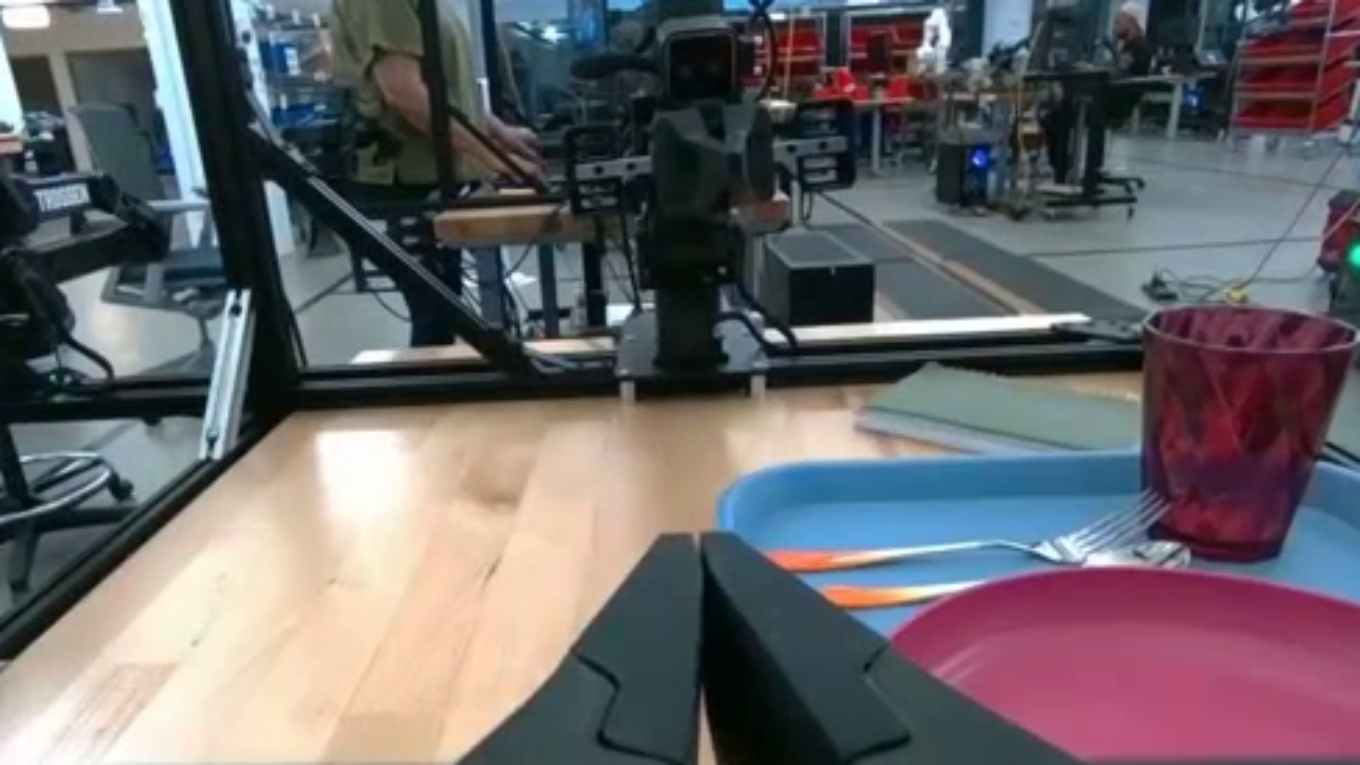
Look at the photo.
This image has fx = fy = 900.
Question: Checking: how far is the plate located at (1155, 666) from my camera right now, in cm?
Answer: 35.7 cm

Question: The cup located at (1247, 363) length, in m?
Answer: 0.134 m

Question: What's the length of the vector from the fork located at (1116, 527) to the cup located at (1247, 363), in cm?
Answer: 11.3 cm

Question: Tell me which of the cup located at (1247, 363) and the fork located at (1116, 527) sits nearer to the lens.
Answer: the cup

